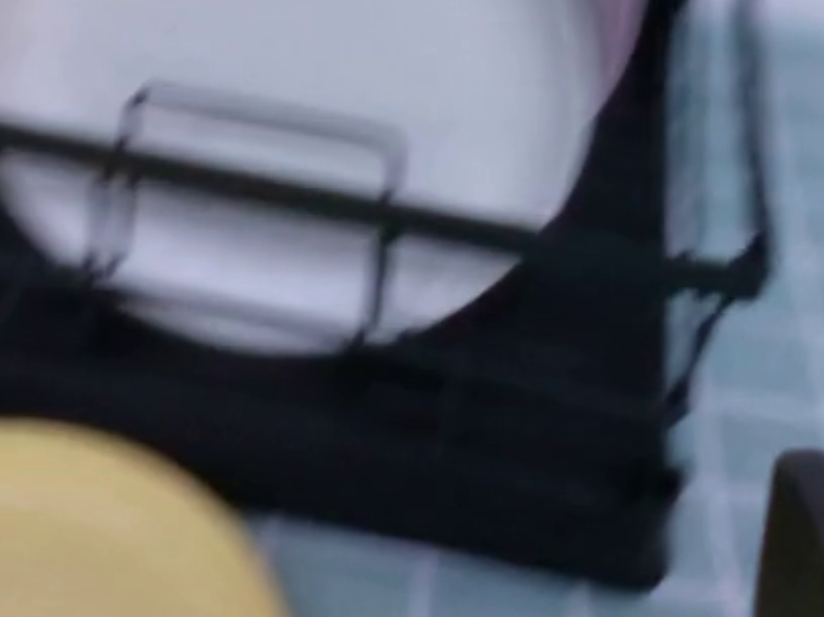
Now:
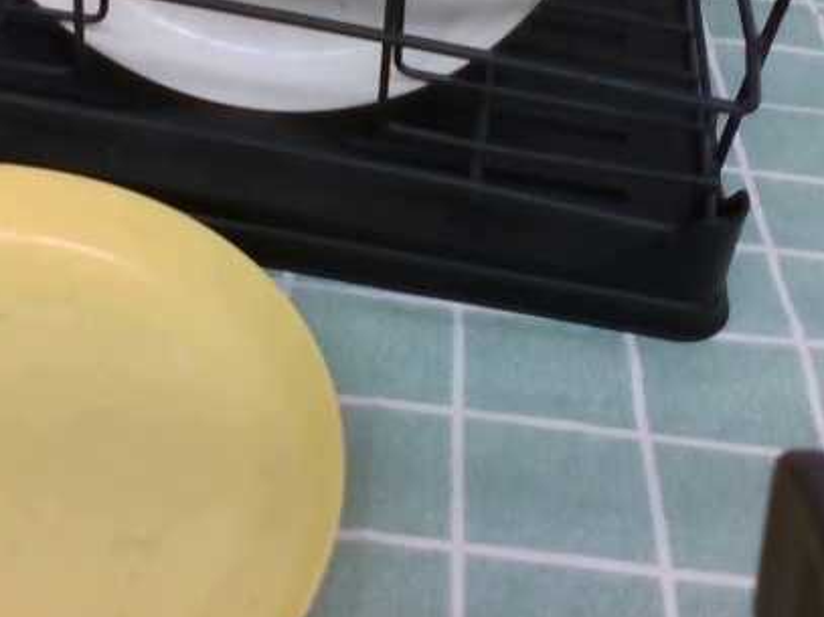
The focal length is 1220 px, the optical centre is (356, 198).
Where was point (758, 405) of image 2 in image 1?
out of view
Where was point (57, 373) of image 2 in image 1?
out of view
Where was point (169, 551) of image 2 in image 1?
out of view
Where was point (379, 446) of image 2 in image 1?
out of view
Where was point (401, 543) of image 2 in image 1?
out of view
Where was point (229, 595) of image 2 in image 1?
out of view
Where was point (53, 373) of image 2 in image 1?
out of view
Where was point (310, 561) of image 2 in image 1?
out of view
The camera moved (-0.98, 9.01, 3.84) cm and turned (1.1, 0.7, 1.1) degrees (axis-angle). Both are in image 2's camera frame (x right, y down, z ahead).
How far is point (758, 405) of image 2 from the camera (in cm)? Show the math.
In image 1: out of view, so can't triangulate
Depth by eye ≈ 33.4 cm
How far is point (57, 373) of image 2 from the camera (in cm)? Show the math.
In image 1: out of view, so can't triangulate
Depth by eye ≈ 31.5 cm
